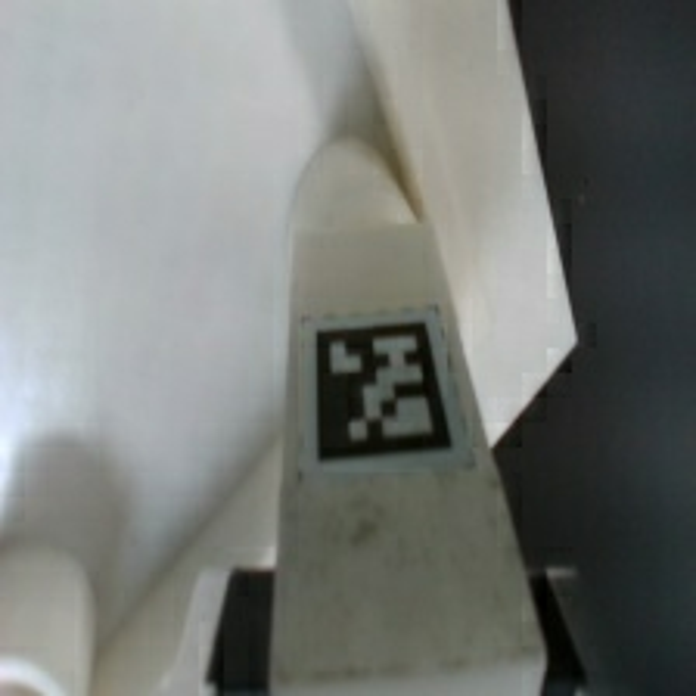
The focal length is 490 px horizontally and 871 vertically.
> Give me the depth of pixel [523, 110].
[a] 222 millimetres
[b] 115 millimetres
b
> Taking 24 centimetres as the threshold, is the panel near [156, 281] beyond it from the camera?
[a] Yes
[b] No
b
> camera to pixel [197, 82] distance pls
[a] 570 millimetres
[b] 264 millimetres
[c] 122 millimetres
c
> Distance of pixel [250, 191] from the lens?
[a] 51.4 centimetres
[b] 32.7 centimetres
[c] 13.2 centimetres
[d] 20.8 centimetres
c
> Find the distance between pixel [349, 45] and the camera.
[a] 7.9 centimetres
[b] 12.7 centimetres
b
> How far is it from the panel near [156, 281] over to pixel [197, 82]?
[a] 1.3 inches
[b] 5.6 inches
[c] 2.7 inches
a
